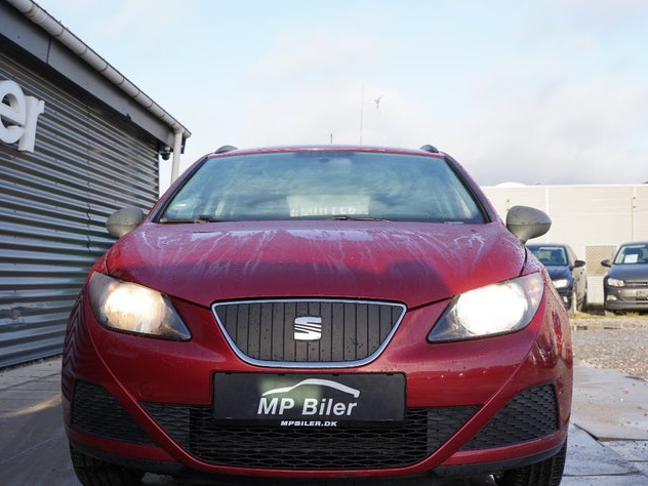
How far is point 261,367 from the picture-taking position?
239 centimetres

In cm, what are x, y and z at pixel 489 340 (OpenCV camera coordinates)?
(52, 31, 253)

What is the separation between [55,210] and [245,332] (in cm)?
667

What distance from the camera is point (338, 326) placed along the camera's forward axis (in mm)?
2443

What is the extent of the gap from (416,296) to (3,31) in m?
5.52

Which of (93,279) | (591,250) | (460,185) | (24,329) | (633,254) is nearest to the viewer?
(93,279)

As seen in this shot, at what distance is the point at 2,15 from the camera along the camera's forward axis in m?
6.73

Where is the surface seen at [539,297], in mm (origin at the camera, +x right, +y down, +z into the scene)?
(729, 186, 2750)

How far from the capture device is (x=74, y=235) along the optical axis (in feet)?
29.7

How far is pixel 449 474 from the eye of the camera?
247cm

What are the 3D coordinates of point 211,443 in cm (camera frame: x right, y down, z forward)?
(-35, 62, 245)

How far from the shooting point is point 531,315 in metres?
2.67

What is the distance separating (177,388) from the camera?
2.44 m

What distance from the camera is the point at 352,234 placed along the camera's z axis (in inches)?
118

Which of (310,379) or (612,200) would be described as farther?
(612,200)

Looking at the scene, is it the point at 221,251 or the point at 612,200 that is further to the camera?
the point at 612,200

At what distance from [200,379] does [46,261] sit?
6.34m

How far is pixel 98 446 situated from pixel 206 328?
1.86 ft

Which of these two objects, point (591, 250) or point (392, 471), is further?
point (591, 250)

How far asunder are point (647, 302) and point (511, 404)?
13431 millimetres

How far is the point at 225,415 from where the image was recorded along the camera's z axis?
2404 mm

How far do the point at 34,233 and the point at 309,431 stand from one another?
6.28 m

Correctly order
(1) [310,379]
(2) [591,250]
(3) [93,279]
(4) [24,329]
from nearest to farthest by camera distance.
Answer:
(1) [310,379]
(3) [93,279]
(4) [24,329]
(2) [591,250]
